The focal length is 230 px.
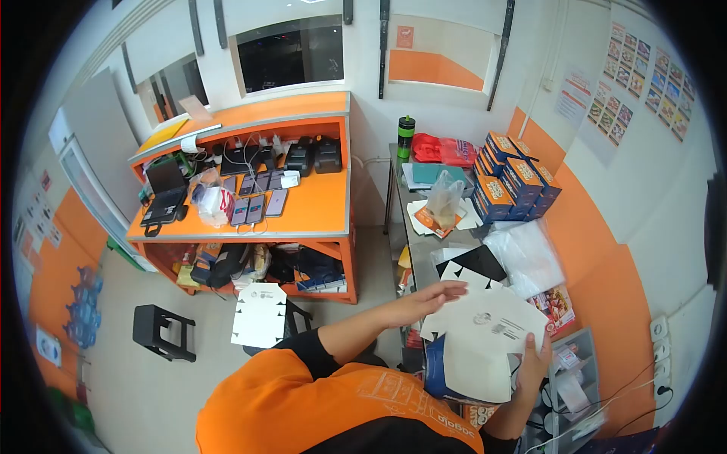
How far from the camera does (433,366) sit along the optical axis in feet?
1.12

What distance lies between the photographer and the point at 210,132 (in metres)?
0.86

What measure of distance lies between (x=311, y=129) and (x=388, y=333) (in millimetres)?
1297

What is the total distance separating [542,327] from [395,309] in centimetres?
29.6

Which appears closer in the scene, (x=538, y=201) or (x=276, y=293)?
(x=538, y=201)

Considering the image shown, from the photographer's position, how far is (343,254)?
102.5cm

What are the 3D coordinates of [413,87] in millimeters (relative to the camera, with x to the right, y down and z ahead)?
(242, -760, 1047)

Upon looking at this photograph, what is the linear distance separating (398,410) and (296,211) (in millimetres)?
856

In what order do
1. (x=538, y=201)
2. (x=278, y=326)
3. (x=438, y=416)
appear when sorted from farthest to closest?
(x=278, y=326)
(x=538, y=201)
(x=438, y=416)

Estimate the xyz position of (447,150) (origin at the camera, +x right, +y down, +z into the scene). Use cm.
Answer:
(42.6, -42.9, 113.4)

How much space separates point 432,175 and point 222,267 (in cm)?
132.6

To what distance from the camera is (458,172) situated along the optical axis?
106.9 centimetres

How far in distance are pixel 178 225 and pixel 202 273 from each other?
0.51m

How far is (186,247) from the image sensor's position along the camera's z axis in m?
1.36

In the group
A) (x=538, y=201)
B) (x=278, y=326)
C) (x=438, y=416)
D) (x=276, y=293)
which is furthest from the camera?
(x=276, y=293)

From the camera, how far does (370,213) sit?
1844 mm

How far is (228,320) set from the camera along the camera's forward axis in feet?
4.28

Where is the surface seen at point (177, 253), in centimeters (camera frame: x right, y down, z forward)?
(-140.7, 17.1, 129.0)

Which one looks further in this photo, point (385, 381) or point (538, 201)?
point (538, 201)

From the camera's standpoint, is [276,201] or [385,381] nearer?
[385,381]

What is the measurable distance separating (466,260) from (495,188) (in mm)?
1879

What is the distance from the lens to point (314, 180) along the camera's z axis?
1.09 metres

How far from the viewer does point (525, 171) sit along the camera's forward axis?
0.78 m
